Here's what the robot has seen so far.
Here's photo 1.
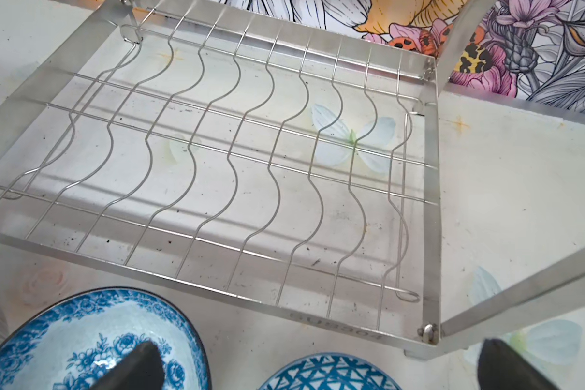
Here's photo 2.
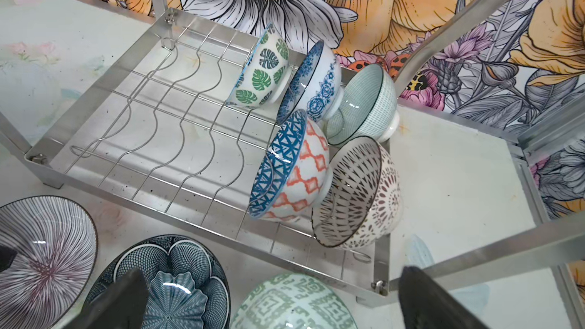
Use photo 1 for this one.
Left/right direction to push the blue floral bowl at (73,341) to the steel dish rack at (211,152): right.
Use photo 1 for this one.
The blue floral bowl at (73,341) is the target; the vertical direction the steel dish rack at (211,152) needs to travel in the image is down.
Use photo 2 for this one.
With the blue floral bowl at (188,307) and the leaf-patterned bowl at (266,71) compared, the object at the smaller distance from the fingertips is the blue floral bowl.
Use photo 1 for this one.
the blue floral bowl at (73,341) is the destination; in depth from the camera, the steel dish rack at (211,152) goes closer
